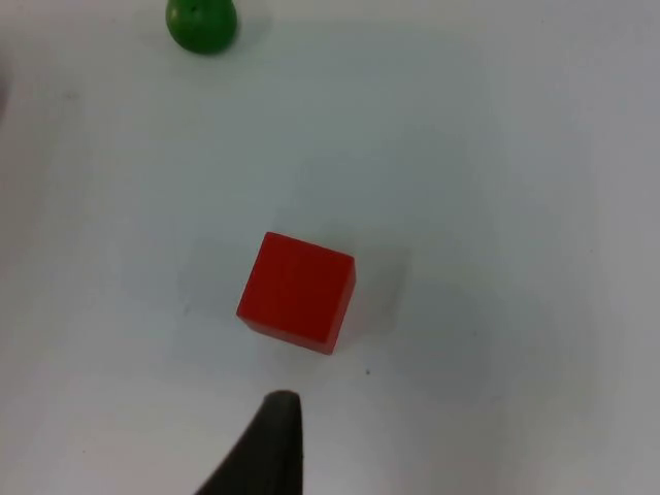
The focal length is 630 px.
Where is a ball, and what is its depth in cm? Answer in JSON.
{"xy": [202, 22], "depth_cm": 40.1}
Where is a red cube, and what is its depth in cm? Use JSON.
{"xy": [296, 290], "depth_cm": 32.4}
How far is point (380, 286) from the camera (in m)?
0.37
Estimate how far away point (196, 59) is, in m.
0.43
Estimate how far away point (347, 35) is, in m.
0.43
